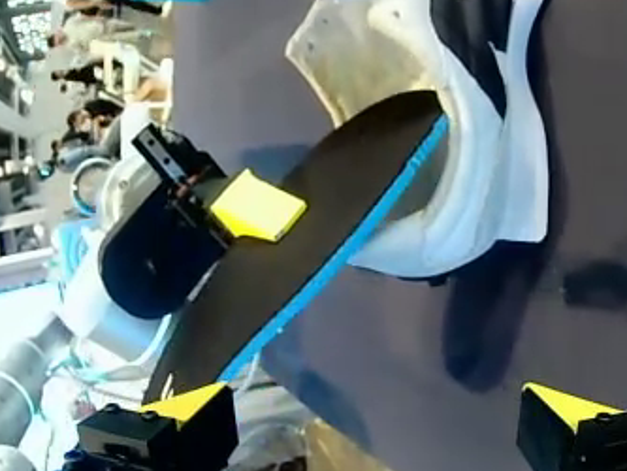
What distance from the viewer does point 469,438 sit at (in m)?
0.273

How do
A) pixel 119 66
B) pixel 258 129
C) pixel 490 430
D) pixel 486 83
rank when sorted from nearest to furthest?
pixel 486 83
pixel 490 430
pixel 258 129
pixel 119 66

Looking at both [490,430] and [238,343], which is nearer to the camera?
[238,343]

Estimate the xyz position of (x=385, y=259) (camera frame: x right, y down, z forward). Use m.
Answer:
(0.032, 0.010, 0.173)

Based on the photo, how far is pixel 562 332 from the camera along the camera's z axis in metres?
0.201

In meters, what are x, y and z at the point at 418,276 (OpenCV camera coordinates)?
(0.050, 0.019, 0.183)

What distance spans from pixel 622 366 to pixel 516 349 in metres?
0.075

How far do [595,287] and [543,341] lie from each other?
5.3 cm

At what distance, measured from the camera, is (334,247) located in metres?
0.132

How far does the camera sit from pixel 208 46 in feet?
2.061

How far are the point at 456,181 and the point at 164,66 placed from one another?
2.680 meters

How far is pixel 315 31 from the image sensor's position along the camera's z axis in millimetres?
182

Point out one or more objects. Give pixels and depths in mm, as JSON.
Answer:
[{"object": "white shoe", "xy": [456, 10], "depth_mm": 156}, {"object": "blue underside", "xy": [298, 245], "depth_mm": 148}]

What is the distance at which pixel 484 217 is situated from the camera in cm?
16.9

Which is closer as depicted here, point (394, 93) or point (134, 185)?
point (394, 93)

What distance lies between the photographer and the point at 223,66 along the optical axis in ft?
1.876

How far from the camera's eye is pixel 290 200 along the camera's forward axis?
0.553 ft

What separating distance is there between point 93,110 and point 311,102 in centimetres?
465.2
